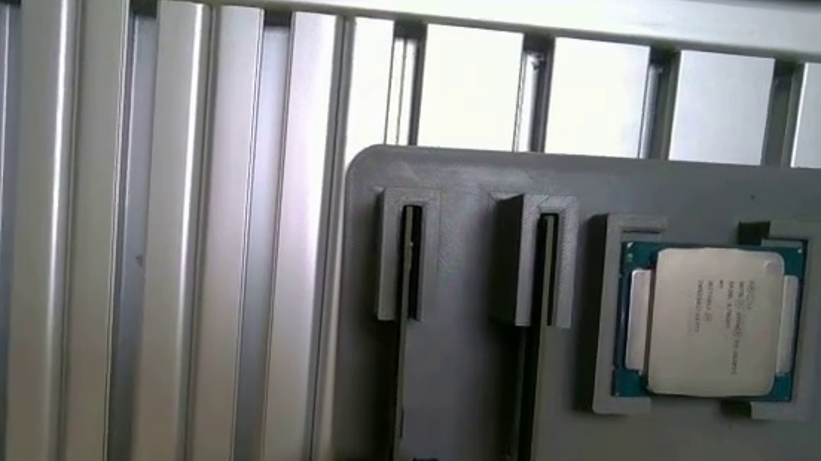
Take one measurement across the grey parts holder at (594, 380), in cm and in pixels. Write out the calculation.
Physical size ≈ 13.8 cm
Edges: (336, 366), (810, 392)
Apparent size = √((810 − 336)² + (392 − 366)²) = 475 px
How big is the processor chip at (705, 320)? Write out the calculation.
Physical size ≈ 5.1 cm
Edges: (621, 318), (795, 324)
Apparent size = √((795 − 621)² + (324 − 318)²) = 174 px
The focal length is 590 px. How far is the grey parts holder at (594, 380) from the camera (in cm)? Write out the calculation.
Distance from the camera = focal length × physical size / apparent size = 590 × 13.8 / 475 = 17.1 cm
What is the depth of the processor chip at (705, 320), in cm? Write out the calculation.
Distance from the camera = focal length × physical size / apparent size = 590 × 5.1 / 174 = 17.3 cm
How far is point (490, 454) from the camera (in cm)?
17.8
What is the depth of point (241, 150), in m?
0.177
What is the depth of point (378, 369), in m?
0.177
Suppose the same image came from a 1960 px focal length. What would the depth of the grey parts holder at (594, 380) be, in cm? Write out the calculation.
Distance from the camera = focal length × physical size / apparent size = 1960 × 13.8 / 475 = 56.9 cm
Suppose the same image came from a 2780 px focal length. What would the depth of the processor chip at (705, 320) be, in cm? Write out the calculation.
Distance from the camera = focal length × physical size / apparent size = 2780 × 5.1 / 174 = 81.5 cm
